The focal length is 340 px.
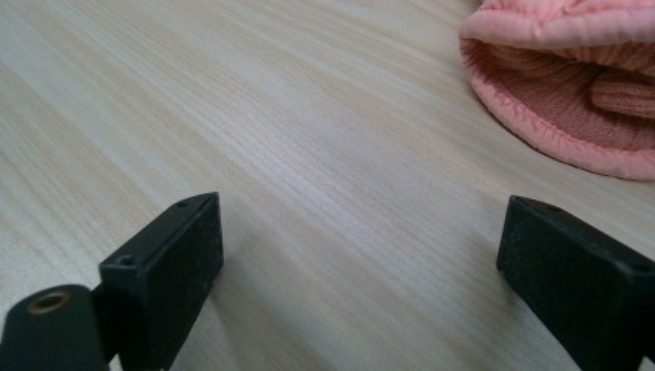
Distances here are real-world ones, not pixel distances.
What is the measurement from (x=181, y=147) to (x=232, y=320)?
64mm

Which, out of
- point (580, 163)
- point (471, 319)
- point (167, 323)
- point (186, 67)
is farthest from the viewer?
point (186, 67)

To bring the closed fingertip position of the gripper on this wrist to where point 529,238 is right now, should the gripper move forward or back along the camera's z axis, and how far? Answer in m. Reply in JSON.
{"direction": "back", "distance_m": 0.036}

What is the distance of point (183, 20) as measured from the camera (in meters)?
0.15

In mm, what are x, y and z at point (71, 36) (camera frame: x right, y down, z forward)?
(-115, -67, 151)

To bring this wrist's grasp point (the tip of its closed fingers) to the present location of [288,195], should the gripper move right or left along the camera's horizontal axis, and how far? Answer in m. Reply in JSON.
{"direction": "left", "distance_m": 0.022}

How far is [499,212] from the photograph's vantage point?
109 millimetres

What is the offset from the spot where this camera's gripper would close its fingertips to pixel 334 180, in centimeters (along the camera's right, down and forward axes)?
(-0.6, -0.8, 0.3)

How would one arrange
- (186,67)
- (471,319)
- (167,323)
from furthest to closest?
1. (186,67)
2. (471,319)
3. (167,323)

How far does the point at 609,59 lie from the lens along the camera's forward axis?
91mm

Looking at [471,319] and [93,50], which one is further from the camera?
[93,50]

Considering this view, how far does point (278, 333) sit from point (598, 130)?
0.399ft

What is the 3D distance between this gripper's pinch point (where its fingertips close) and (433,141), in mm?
39

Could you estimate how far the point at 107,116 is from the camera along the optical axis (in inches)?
5.07

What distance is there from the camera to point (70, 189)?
11.4cm

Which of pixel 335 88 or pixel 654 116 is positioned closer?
pixel 654 116

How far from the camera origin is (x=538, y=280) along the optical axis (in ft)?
0.24

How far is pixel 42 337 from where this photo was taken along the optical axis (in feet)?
0.14

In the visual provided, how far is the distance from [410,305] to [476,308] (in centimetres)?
1.9

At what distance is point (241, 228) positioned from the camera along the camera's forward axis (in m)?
0.11

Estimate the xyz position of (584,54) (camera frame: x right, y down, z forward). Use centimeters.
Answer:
(7.2, -3.7, 9.3)

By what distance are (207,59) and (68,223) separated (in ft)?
0.27

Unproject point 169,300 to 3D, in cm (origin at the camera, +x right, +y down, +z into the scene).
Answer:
(-2.9, 2.1, 6.1)

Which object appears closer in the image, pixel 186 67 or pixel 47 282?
pixel 47 282

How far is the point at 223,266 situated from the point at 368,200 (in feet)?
0.17

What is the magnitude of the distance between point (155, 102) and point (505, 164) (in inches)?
5.28

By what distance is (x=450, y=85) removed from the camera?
135 millimetres
